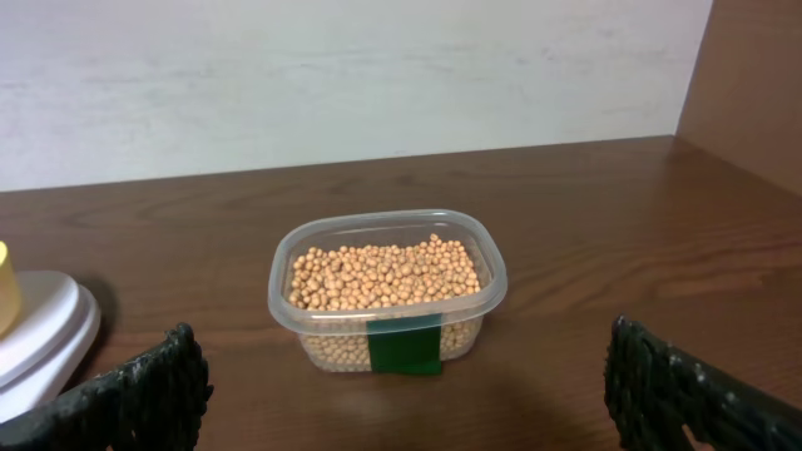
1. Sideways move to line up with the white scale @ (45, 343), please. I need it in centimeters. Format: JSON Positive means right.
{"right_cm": -25.0}
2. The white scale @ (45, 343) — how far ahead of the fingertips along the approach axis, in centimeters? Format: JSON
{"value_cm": 15.0}
